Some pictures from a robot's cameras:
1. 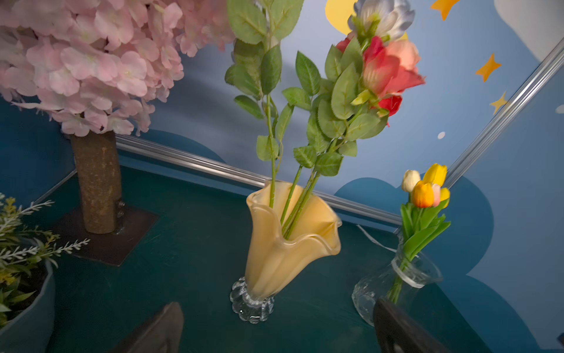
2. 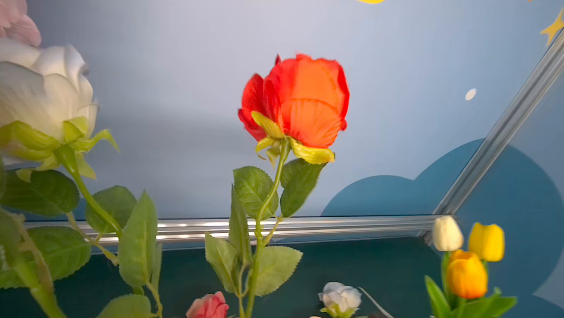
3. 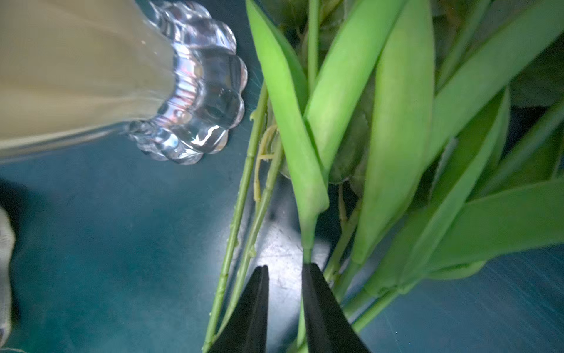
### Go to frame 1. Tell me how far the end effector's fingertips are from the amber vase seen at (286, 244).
15.9 centimetres

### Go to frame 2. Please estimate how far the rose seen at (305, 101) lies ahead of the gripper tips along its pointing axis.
8.8 centimetres

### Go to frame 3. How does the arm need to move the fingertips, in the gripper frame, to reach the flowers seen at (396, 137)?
right by 3.9 centimetres, then up by 6.6 centimetres, then forward by 0.3 centimetres

